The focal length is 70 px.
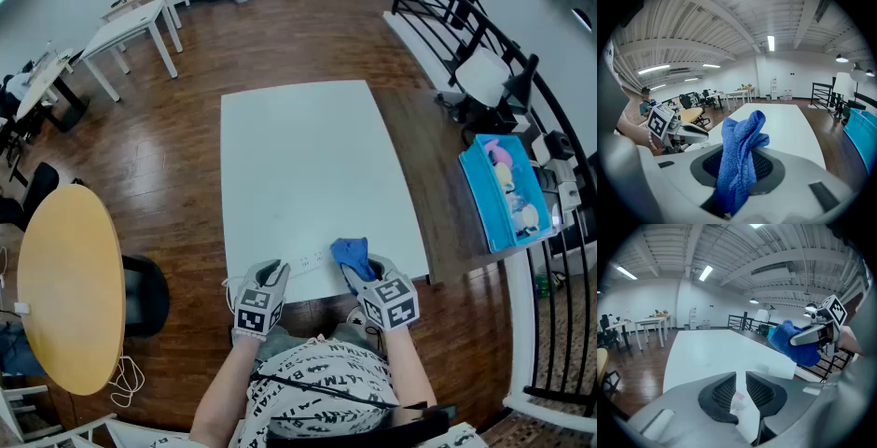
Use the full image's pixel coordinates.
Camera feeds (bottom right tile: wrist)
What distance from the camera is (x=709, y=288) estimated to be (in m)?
2.981

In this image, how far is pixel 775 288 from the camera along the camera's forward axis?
2.688 metres

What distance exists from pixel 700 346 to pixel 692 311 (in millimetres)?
3389

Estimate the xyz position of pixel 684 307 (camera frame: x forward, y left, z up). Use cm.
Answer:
(251.0, 259.3, 142.0)

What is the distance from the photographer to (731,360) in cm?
27.9

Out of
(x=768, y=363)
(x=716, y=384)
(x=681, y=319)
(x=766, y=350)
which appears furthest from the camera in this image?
(x=681, y=319)

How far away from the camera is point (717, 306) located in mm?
3664

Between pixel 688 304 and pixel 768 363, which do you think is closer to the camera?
pixel 768 363

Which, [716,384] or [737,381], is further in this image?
[737,381]

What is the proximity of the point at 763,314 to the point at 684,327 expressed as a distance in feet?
11.914

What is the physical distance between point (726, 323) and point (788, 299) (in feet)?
15.188

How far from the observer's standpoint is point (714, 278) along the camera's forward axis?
2.851 meters

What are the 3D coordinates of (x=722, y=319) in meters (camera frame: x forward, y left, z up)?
(4.107, 1.010, 1.132)

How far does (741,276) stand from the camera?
8.185 feet

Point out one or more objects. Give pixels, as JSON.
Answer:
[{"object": "power strip", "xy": [739, 398]}, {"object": "cloth", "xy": [801, 353]}]

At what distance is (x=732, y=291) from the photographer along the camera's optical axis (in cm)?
379.1

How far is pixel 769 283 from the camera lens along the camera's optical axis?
2.685 m

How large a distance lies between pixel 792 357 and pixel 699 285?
4.291m
